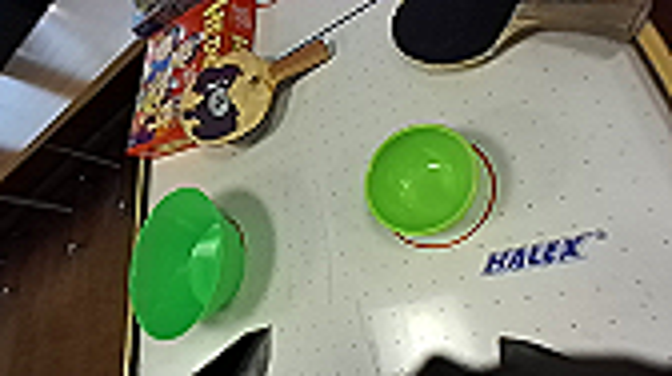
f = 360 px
Question: Depth check: is the red printed circle at (478, 214) in front of the point at (162, 290) from the camera's point of view?
a. Yes
b. No
Answer: a

Question: Can you estimate how far the point at (474, 34) is from the red printed circle at (478, 214)?
a. 69.0 cm
b. 36.6 cm
c. 19.4 cm
Answer: c

Question: The point at (150, 122) and the point at (474, 34): which of them is farther from the lens?
a. the point at (150, 122)
b. the point at (474, 34)
Answer: a

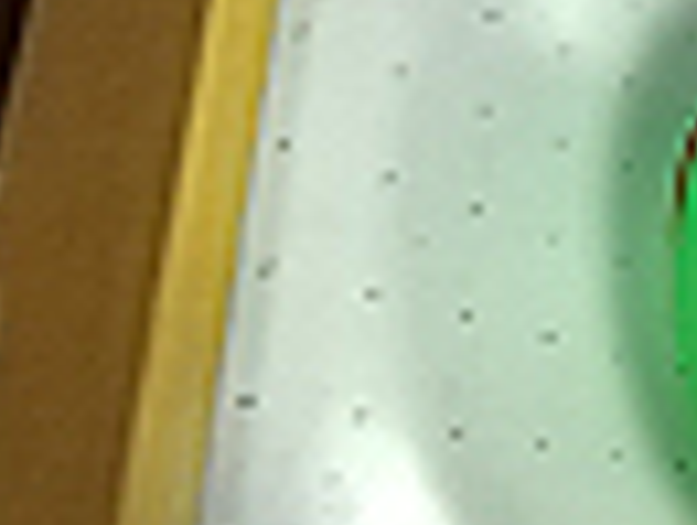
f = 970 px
Question: Depth check: is the point at (670, 166) in front of the point at (230, 112) from the camera's point of view?
a. No
b. Yes
Answer: a

Question: Can you estimate how far the point at (337, 369) is from the point at (670, 166)?
a. 28.7 cm
b. 8.2 cm
c. 12.4 cm
d. 18.9 cm
Answer: c

Question: The point at (573, 101) and the point at (166, 423): which of them is farther from the lens?
a. the point at (166, 423)
b. the point at (573, 101)
Answer: b

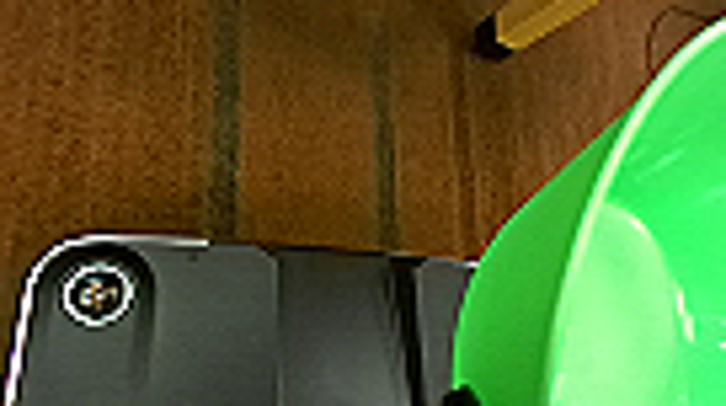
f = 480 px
Question: Depth check: is the point at (413, 136) in front of the large bowl at (696, 259) from the camera's point of view?
a. No
b. Yes
Answer: a

Question: Can you estimate how far the large bowl at (696, 259) is from the point at (18, 130)?
a. 47.0 cm
b. 140.9 cm
c. 81.4 cm
Answer: c

Question: The point at (200, 141) and the point at (707, 296): which of them is farther from the lens?
a. the point at (200, 141)
b. the point at (707, 296)
Answer: a

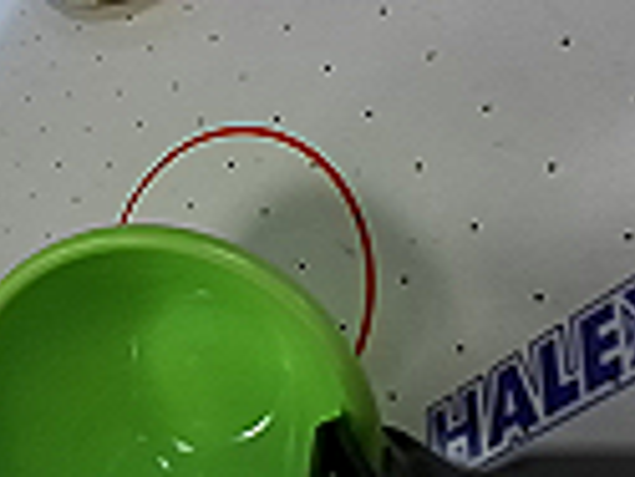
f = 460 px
Question: Depth check: is the point at (632, 230) in front of the smaller bowl at (149, 372) from the camera's point of view?
a. No
b. Yes
Answer: b

Question: Can you estimate how far the smaller bowl at (149, 372) is from the point at (73, 22)?
a. 10.7 cm
b. 37.2 cm
c. 20.0 cm
Answer: c

Question: The point at (114, 454) and the point at (261, 190): which of them is farther from the lens?
a. the point at (114, 454)
b. the point at (261, 190)
Answer: b

